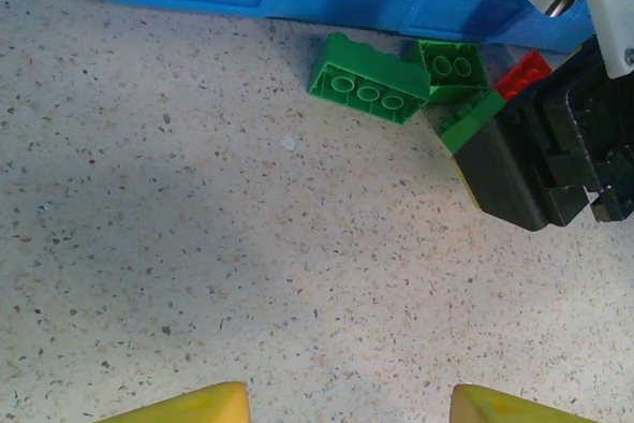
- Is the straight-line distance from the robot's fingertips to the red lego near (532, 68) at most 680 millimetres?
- Yes
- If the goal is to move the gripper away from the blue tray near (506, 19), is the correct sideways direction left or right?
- Left
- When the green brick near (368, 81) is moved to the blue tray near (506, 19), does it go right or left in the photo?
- Right
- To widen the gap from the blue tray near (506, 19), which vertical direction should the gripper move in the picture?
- Down
